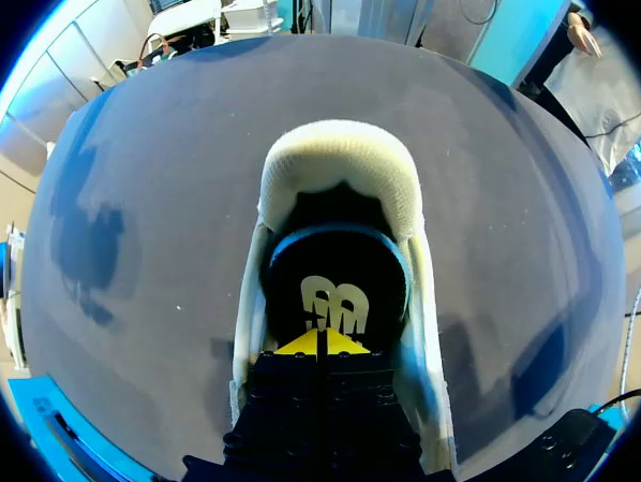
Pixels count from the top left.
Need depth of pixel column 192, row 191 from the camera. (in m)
Depth: 0.178 m.
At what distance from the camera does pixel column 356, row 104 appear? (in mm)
Looks like 200 mm.
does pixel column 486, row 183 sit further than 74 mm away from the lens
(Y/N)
Y
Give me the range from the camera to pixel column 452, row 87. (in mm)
I'd estimate 216 mm.
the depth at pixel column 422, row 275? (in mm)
Roughly 73 mm from the viewpoint.
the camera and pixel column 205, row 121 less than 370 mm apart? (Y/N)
Y
